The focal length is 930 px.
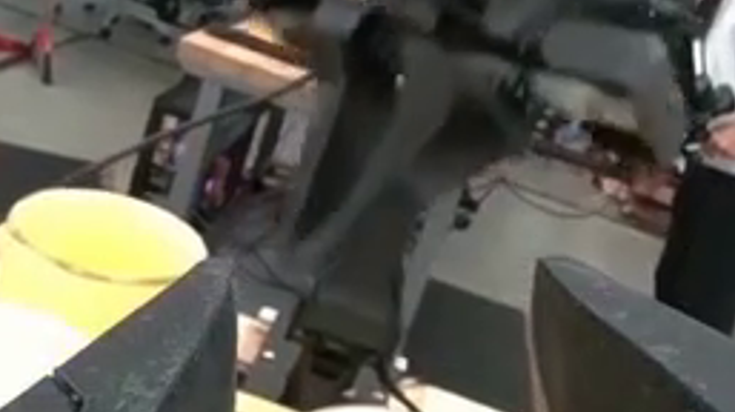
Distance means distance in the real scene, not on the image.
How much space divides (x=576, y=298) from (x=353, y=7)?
0.855 ft

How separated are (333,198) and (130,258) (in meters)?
0.112

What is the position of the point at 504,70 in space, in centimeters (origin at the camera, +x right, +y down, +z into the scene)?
(4.6, -4.6, 31.5)

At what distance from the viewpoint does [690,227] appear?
97.71 inches

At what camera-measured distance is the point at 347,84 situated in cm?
34.2

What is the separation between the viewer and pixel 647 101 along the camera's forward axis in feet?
0.951

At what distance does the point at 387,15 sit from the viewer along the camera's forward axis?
1.097ft

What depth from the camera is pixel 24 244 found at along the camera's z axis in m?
0.377

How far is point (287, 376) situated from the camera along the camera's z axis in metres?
0.773

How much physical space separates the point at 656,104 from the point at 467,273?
3444mm

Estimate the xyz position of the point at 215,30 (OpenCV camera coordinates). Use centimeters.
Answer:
(-41.2, -47.6, 245.7)

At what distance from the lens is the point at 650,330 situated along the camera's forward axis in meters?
0.087

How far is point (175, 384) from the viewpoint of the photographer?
0.074 m

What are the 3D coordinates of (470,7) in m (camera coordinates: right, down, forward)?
(0.035, -0.069, 0.321)

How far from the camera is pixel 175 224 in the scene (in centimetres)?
43.6
